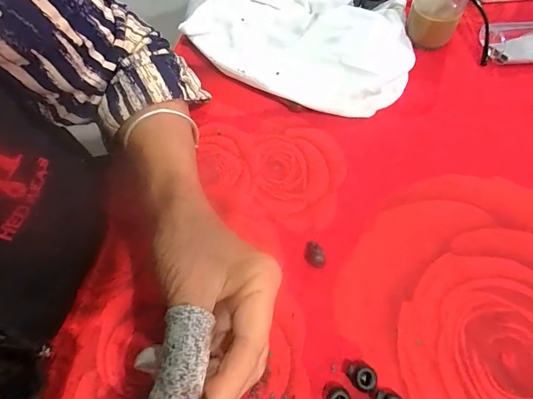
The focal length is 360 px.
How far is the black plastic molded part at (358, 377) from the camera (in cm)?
23.1
